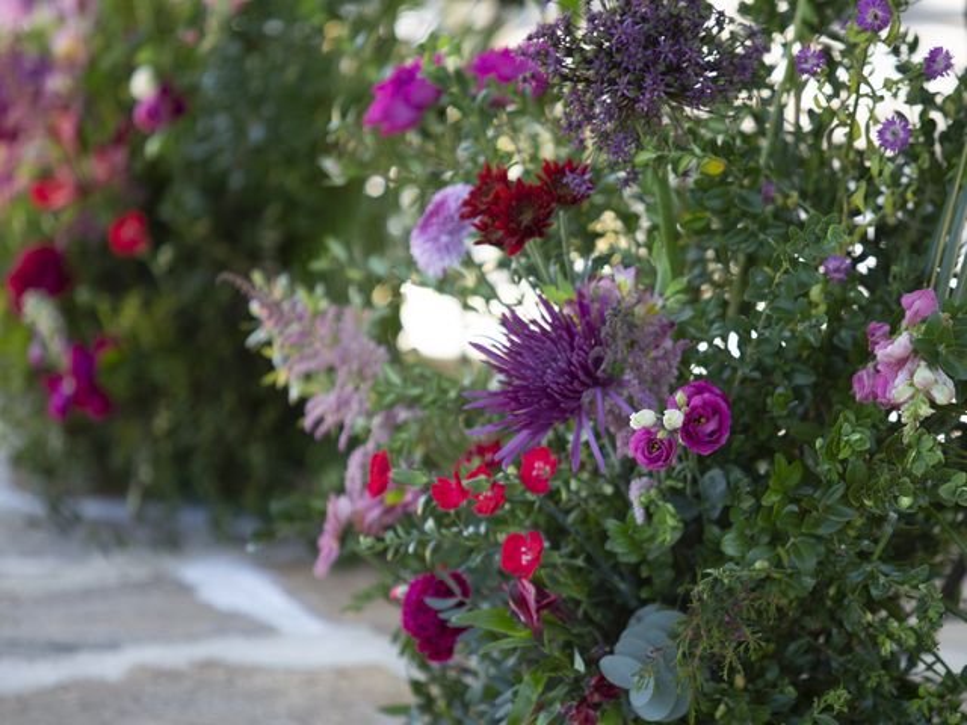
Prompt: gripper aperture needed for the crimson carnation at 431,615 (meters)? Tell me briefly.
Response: Best guess: 0.06 m.

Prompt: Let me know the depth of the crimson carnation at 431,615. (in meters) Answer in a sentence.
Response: It's about 1.25 m away.

